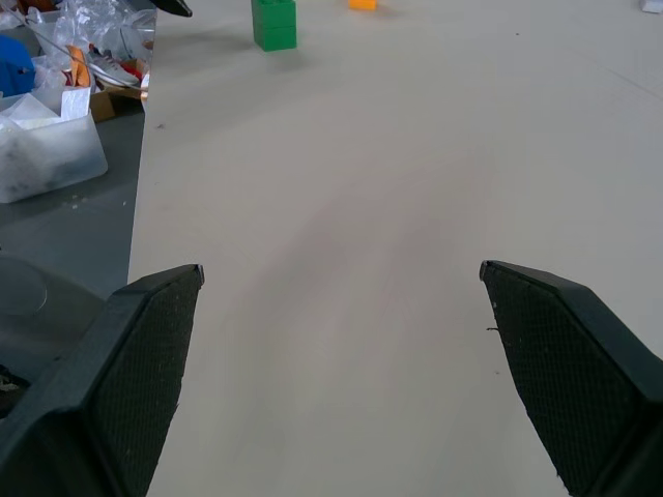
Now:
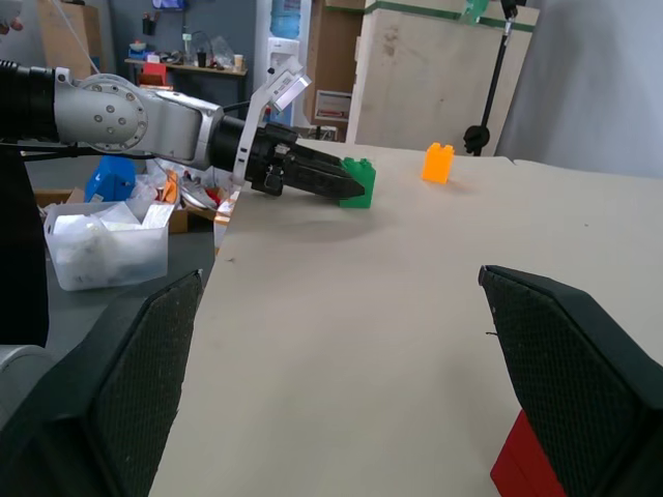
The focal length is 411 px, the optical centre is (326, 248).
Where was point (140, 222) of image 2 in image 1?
[57, 113]
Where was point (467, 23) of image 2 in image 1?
out of view
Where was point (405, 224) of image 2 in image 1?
[336, 60]
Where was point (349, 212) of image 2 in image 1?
[275, 56]
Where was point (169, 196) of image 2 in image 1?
[80, 78]
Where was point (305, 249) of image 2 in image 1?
[235, 102]
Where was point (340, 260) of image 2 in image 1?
[273, 108]
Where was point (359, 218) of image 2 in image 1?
[287, 62]
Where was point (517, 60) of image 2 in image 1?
out of view
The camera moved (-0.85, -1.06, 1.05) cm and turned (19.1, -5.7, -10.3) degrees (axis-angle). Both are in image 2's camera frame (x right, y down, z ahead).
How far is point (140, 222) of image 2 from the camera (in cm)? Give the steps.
Match in image 1: (57, 113)
Lens distortion: small
With the camera's turn undone = (57, 113) rotated by (-19.1, 5.7, 10.3) degrees = (140, 220)
Shift in y = 220 − 222 = -2 px, too small to triangulate
Depth by eye ≈ 146.0 cm
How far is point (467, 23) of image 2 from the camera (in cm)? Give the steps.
Match in image 1: out of view, so can't triangulate
Depth by eye ≈ 106.8 cm
